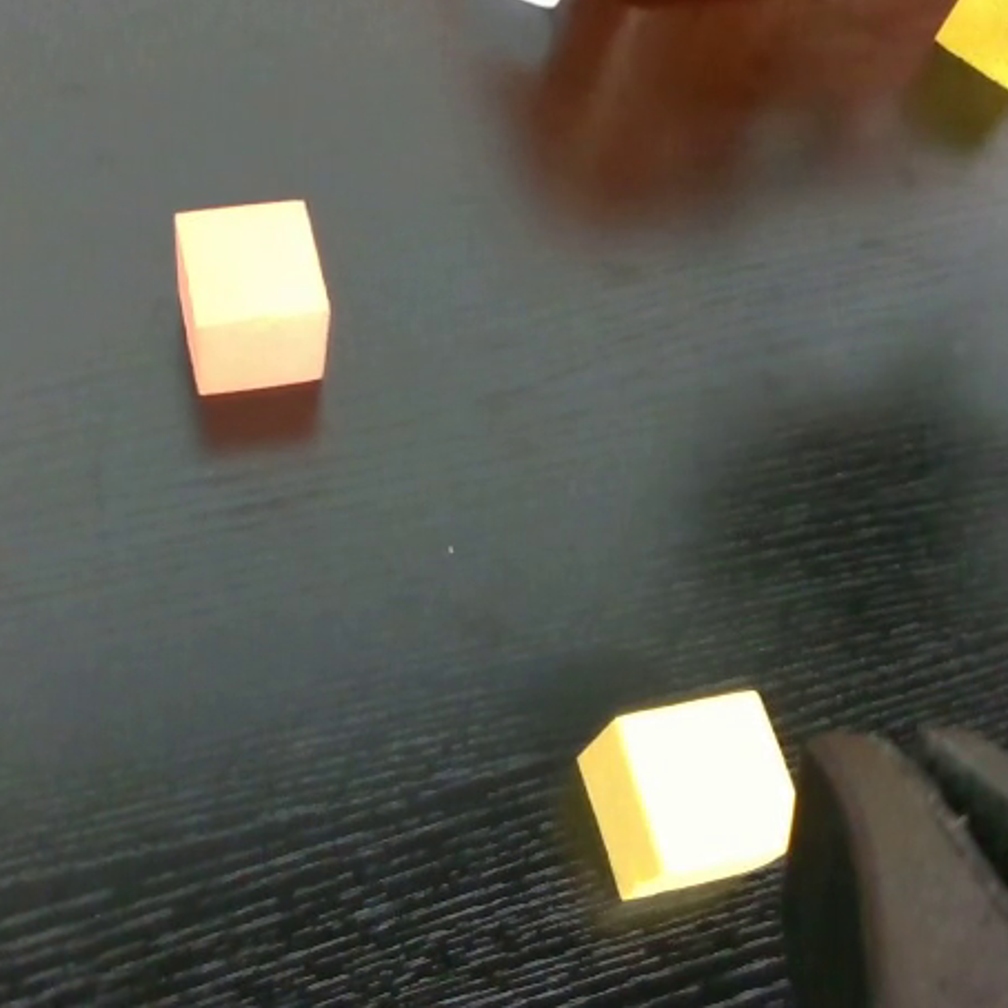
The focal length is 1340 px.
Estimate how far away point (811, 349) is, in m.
0.415
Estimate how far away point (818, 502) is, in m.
0.389
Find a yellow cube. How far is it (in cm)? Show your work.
Position in the image: (684, 793)
Edge pixels: (667, 705), (712, 882)
Apparent span = √((712 − 667)² + (882 − 705)²) = 183 px
Physical span ≈ 4.1 cm
Distance from the camera = focal length × physical span ÷ apparent span = 1340 × 4.1 ÷ 183 = 30.0 cm
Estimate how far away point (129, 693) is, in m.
0.341
